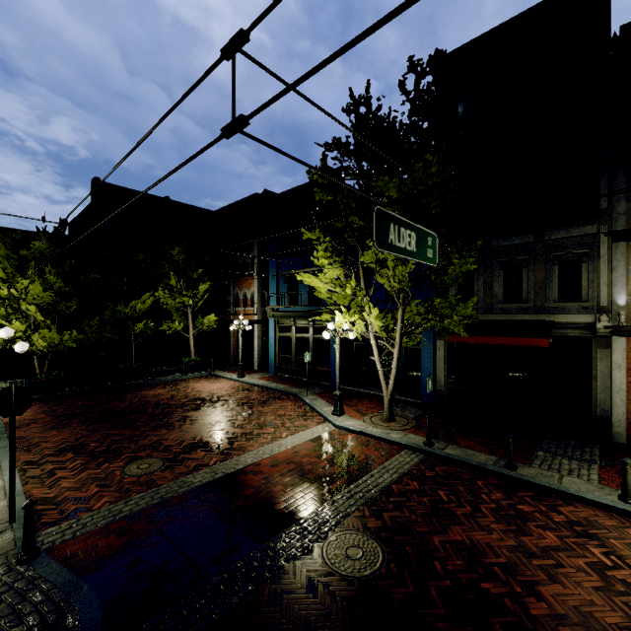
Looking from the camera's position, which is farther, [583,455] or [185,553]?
[583,455]

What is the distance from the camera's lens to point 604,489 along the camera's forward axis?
22.0 ft

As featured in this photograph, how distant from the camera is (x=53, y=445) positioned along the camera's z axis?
9.33 m

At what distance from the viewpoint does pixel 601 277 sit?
9.71 metres

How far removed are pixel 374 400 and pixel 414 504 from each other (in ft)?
24.1

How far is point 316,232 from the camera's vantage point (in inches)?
455

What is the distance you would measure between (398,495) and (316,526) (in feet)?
6.64

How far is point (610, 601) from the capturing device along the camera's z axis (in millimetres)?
4227

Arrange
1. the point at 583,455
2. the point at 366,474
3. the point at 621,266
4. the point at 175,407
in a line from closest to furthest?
the point at 366,474
the point at 583,455
the point at 621,266
the point at 175,407

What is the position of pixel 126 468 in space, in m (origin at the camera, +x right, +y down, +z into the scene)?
(-4.71, 3.82, 7.87)

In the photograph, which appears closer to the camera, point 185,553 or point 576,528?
point 185,553

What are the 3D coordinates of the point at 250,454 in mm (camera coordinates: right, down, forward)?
(-1783, 3825, 8711)

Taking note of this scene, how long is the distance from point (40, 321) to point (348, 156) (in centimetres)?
1456

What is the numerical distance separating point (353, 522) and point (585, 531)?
4.08 metres

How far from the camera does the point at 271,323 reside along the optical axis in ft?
65.3

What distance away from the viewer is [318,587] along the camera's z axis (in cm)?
445

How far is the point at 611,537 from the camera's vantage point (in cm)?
545

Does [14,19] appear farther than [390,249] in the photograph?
Yes

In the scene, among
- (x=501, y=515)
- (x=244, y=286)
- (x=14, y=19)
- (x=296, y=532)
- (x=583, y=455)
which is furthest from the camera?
(x=14, y=19)

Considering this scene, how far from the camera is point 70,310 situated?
15.3 meters

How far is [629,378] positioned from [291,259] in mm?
15454

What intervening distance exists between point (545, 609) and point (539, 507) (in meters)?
2.66

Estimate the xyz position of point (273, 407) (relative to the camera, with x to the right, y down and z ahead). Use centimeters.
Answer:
(-174, 383, 1312)
